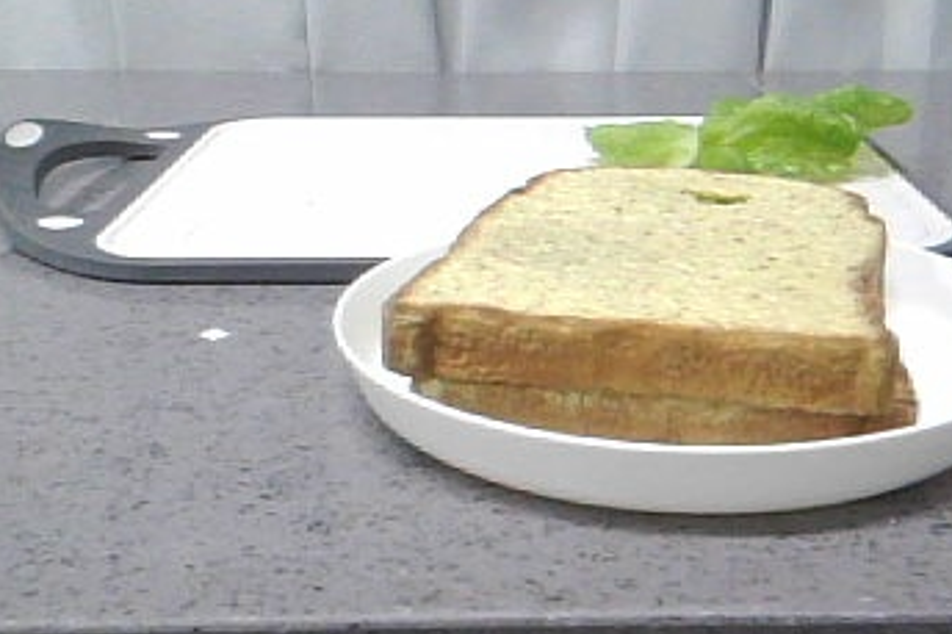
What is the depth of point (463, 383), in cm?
31.4
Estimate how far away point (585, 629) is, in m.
0.263
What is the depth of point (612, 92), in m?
0.857
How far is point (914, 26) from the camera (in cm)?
85.2
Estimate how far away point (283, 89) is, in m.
0.847
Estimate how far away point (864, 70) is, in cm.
85.6
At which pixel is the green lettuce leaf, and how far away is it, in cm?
(809, 128), 54.2 cm
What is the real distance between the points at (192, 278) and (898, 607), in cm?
27.3
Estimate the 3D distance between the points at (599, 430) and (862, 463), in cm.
6.2
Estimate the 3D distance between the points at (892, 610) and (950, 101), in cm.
68.8
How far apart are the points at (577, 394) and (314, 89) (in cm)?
59.7
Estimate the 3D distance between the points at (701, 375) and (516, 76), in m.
0.596
